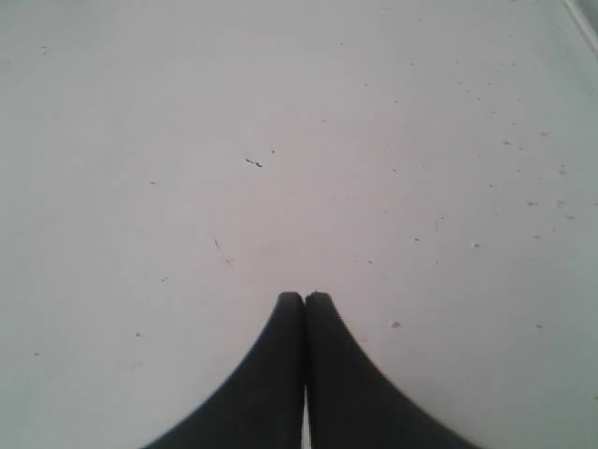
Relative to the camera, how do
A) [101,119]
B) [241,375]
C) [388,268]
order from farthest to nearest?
[101,119]
[388,268]
[241,375]

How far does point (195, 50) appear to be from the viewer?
1.363 feet

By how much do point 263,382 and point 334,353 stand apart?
16 mm

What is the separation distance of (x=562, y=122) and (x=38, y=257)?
35.8cm

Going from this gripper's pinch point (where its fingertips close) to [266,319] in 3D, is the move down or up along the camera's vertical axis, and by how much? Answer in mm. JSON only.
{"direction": "down", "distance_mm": 29}

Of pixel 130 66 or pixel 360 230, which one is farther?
pixel 130 66

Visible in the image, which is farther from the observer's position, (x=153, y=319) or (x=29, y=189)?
(x=29, y=189)

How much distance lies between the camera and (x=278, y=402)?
0.07 meters

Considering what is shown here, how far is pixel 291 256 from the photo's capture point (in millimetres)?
266

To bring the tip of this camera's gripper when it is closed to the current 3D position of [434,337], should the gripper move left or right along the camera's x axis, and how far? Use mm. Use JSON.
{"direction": "right", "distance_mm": 67}

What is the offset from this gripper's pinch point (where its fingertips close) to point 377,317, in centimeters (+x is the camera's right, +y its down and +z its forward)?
(4.0, 2.7, 12.1)

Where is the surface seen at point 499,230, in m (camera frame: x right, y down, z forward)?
(0.118, 0.016, 0.271)

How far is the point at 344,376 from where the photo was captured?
0.08 metres

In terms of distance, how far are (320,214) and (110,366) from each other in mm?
141

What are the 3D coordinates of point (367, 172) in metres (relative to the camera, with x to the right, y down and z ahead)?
(0.047, -0.021, 0.307)

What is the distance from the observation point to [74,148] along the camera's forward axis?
0.34m

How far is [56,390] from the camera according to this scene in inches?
8.88

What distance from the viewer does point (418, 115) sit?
1.122ft

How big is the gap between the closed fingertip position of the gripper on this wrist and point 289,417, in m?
0.05

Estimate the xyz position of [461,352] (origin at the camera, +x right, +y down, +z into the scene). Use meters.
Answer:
(0.080, 0.073, 0.227)

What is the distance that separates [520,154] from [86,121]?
12.49 inches

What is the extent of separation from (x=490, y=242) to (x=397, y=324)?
7.7 cm

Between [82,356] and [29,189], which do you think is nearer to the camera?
[82,356]

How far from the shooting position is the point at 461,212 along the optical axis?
28.1 centimetres

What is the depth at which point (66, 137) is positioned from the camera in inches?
13.63

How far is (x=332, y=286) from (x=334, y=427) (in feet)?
0.62

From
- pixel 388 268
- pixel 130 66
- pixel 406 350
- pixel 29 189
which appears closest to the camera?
pixel 406 350
